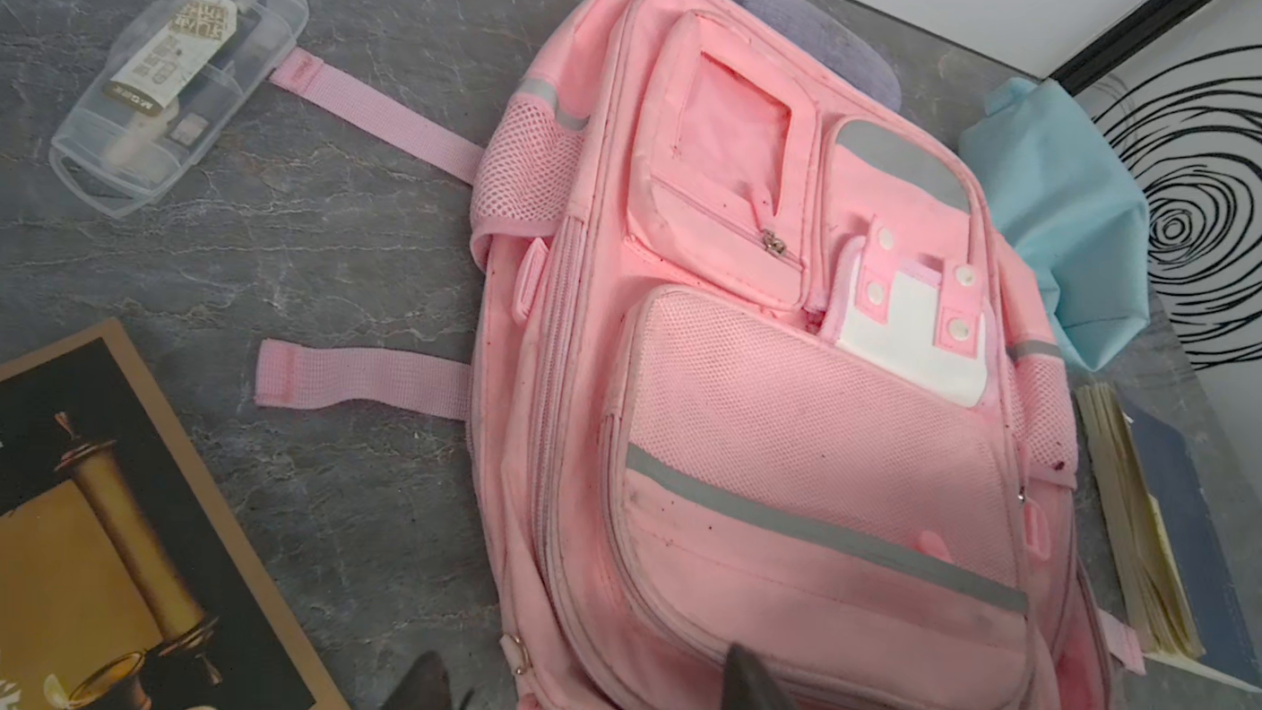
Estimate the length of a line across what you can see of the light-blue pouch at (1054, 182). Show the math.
Real size ≈ 22.1 cm
Opposite edges: (1002, 85), (1135, 334)
Apparent size = √((1135 - 1002)² + (334 - 85)²) = 282 px
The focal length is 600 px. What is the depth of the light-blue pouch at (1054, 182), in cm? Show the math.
Distance from the camera = focal length · real size / apparent size = 600 · 22.1 / 282 = 47.0 cm
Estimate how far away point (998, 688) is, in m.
0.261
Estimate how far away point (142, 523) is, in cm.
19.6
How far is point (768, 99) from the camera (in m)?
0.355
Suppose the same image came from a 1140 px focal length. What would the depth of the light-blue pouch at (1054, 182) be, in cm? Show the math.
Distance from the camera = focal length · real size / apparent size = 1140 · 22.1 / 282 = 89.3 cm
